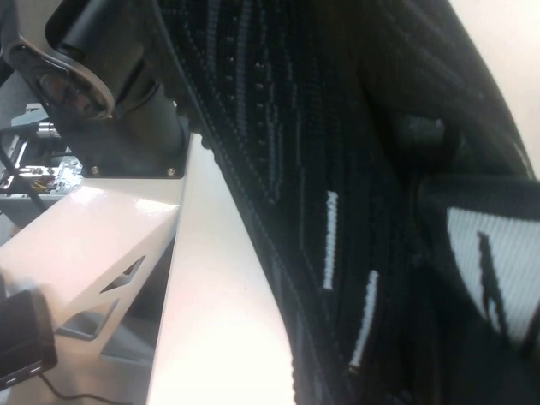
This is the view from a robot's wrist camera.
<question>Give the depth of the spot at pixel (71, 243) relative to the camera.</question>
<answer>Its depth is about 42.7 cm.</answer>
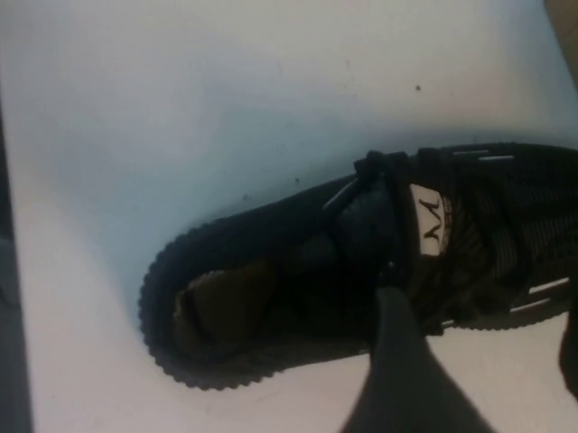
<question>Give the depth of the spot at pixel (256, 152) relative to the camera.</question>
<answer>Its depth is about 31.6 cm.</answer>
